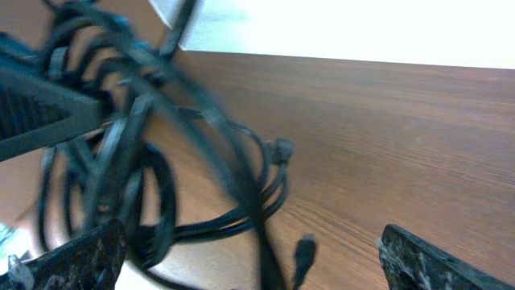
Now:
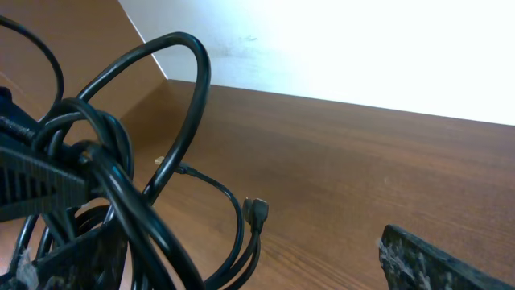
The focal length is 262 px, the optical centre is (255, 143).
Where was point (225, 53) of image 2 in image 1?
[242, 16]
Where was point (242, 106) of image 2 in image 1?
[262, 72]
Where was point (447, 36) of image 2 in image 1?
out of view
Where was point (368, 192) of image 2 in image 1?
[399, 153]
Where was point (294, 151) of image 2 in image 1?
[319, 115]
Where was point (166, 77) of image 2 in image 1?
[184, 49]
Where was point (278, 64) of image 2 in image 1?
[298, 23]
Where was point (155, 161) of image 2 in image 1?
hidden
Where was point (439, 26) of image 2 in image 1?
out of view
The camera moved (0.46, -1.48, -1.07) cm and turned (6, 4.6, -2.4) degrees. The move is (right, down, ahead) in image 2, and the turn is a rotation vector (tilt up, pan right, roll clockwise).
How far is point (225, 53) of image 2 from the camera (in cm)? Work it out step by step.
In image 1: (242, 16)
Lens distortion: small
Corrected for the turn = (242, 16) rotated by (-6, -4.6, 2.4) degrees = (226, 47)
Shift in y = 47 - 53 = -6 px, too small to triangulate
Estimated depth ≈ 78.3 cm
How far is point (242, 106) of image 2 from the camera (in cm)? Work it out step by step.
In image 1: (262, 72)
Lens distortion: small
Corrected for the turn = (262, 72) rotated by (-6, -4.6, 2.4) degrees = (243, 101)
Shift in y = 101 - 106 = -5 px, too small to triangulate
Estimated depth ≈ 78.7 cm
